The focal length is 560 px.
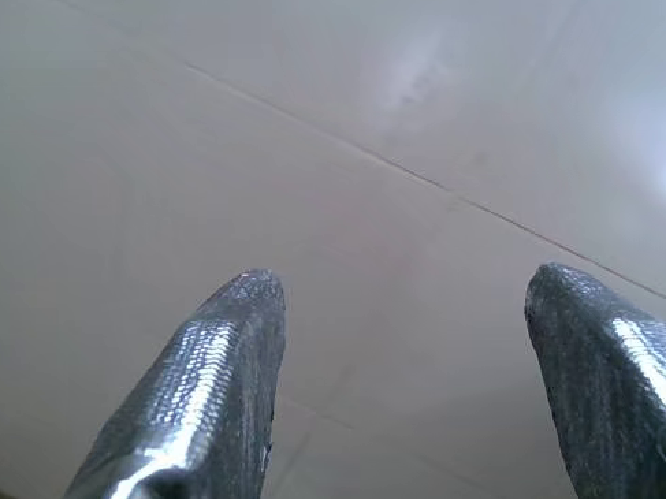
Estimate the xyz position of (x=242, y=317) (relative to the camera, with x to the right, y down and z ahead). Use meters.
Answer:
(-0.012, 0.009, 0.077)

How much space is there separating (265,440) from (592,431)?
0.155 ft

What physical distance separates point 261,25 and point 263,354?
0.839 ft

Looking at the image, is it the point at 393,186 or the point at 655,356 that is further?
the point at 393,186

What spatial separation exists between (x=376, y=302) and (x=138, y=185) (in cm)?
18.2

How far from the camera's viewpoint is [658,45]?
25.8 centimetres

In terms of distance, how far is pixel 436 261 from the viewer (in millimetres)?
357

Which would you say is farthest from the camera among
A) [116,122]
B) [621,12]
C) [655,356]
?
[116,122]

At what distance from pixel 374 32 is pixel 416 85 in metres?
0.035

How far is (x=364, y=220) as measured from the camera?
353mm

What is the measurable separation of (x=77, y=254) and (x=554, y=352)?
42.0 centimetres

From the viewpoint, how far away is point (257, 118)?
1.086ft

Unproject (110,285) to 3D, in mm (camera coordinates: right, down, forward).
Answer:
(-176, 28, 446)

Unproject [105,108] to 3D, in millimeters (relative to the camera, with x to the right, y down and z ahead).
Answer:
(-142, -88, 354)

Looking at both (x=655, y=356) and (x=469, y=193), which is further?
(x=469, y=193)

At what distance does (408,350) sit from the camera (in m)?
0.405

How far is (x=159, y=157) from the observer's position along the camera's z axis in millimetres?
365

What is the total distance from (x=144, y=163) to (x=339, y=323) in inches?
6.86

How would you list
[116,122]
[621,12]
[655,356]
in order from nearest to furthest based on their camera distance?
[655,356] < [621,12] < [116,122]

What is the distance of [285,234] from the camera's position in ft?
1.229

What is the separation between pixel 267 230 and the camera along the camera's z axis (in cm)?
37.6

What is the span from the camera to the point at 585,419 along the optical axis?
0.074 metres

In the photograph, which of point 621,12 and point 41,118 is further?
point 41,118
